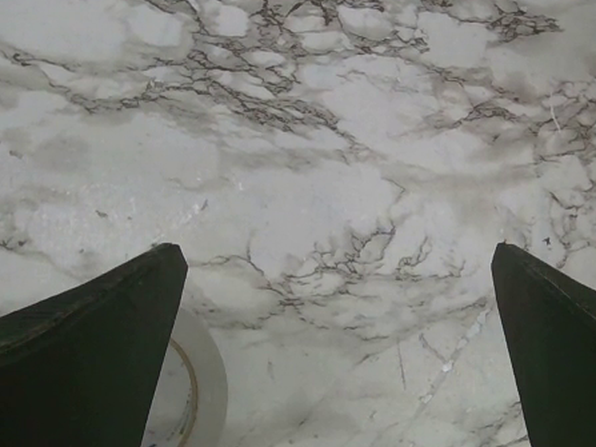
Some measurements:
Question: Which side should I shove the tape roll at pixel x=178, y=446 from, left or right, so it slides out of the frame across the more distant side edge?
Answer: left

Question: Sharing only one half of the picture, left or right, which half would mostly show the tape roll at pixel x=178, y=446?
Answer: left

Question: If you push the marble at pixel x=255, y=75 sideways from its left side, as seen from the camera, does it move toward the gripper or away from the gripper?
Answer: toward the gripper

